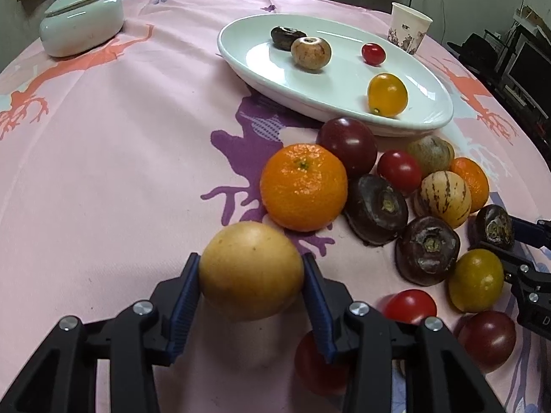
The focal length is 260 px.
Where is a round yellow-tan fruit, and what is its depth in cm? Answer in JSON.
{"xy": [251, 270], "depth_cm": 9.6}
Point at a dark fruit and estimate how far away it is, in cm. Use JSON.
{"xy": [427, 249], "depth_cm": 11.9}
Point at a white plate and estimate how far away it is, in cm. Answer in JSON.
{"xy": [335, 90], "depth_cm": 22.3}
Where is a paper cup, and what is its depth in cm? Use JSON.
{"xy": [409, 28], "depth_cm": 28.4}
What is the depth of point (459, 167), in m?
0.146
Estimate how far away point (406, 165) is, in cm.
14.5
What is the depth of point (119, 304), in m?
0.108
